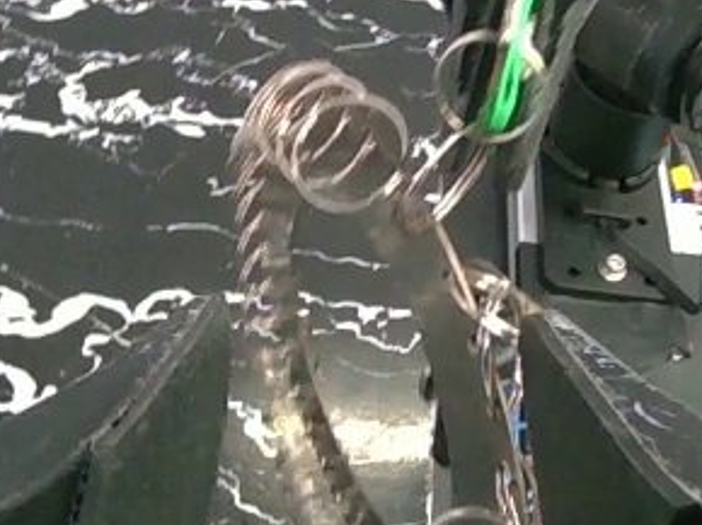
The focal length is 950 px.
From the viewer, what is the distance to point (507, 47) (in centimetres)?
14.1

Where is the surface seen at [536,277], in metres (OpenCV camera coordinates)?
(0.096, 0.007, 0.484)

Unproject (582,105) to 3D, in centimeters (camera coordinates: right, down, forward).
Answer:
(11.9, -8.1, 47.7)

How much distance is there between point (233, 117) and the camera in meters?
0.53

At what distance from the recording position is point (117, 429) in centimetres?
9.3

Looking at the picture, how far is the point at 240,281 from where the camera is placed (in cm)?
46.6

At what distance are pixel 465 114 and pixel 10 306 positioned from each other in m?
0.34

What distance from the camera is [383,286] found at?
473 mm

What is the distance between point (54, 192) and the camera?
48.7 cm

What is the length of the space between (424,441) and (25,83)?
29.9cm

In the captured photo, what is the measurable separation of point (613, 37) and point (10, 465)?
0.39 meters

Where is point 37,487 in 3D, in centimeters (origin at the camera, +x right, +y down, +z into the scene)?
(-2.5, 1.8, 7.7)

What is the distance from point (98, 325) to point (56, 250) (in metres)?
0.05

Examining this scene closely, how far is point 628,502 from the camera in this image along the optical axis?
0.264ft

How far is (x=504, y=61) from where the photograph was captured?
14.2 cm

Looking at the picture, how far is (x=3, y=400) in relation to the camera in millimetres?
417

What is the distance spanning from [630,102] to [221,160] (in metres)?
0.22

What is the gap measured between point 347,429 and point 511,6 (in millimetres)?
307
